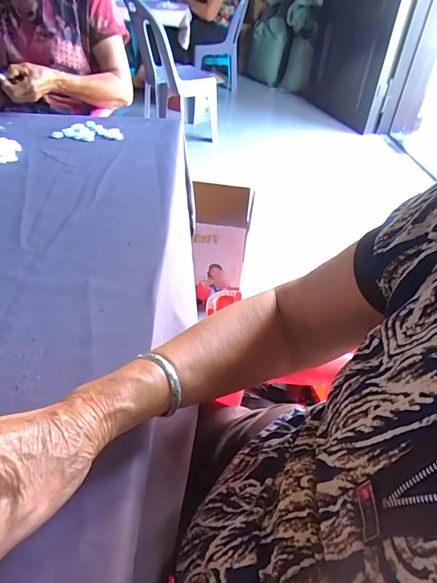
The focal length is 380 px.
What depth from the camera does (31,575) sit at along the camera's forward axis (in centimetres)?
24.3

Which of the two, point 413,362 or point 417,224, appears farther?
point 417,224

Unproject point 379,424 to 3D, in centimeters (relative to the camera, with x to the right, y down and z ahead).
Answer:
(8.6, 7.1, 20.4)

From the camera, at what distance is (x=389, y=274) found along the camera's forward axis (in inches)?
10.37

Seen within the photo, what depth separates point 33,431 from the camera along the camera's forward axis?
0.23 m

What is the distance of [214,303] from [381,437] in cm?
63.6

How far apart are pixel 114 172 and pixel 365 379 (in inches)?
23.21

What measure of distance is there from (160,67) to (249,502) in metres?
2.56

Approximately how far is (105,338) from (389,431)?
0.29 m

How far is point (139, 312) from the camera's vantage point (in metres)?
0.43

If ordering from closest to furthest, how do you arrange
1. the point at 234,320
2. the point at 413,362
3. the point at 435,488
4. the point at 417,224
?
the point at 435,488, the point at 413,362, the point at 417,224, the point at 234,320

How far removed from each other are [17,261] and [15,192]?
0.602 feet

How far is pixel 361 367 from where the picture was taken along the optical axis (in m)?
0.25

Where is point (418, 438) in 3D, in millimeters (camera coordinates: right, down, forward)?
(94, 69, 179)

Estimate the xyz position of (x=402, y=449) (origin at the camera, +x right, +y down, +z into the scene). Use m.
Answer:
(0.088, 0.076, 0.183)

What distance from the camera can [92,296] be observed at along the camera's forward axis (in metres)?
0.45

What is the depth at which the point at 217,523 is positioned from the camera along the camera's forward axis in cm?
28.1

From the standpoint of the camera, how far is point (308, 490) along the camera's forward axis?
0.23 meters

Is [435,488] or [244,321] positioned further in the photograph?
[244,321]

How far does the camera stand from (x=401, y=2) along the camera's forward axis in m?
1.97

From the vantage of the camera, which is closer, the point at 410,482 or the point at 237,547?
the point at 410,482

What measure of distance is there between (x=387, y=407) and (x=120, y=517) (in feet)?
0.68

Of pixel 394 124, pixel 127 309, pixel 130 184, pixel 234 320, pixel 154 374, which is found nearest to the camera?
pixel 154 374
